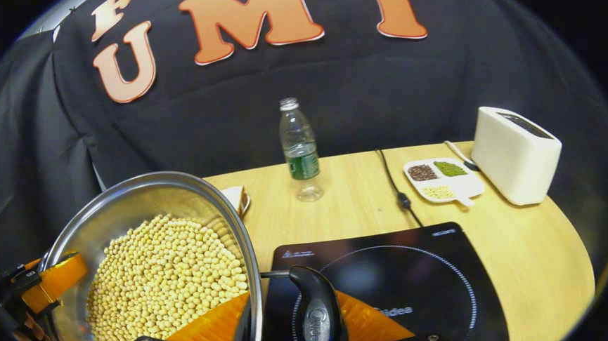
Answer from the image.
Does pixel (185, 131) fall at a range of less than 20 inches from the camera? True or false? false
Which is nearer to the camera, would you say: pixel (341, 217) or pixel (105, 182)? pixel (341, 217)
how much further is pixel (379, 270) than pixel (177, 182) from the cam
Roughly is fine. 2 inches
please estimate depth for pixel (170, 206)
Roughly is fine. 8 inches
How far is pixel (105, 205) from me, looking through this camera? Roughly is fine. 7 inches
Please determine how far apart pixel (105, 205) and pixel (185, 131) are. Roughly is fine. 21 inches
